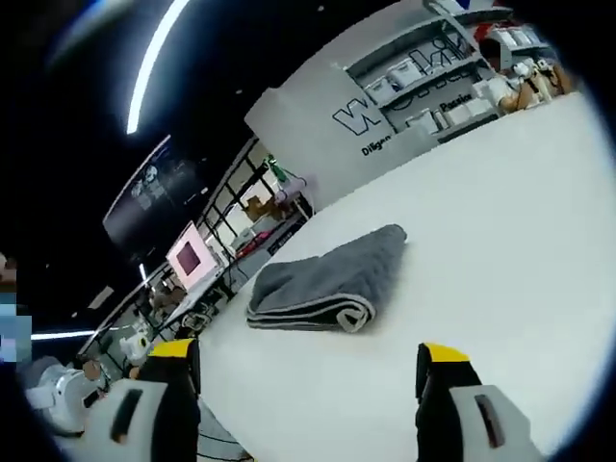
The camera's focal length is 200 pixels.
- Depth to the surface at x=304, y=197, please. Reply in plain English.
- 311.9 cm.
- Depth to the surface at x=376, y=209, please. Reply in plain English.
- 59.1 cm.
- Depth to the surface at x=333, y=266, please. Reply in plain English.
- 36.0 cm.
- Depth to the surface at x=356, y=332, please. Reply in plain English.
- 22.5 cm.
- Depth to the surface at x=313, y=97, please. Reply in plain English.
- 225.8 cm.
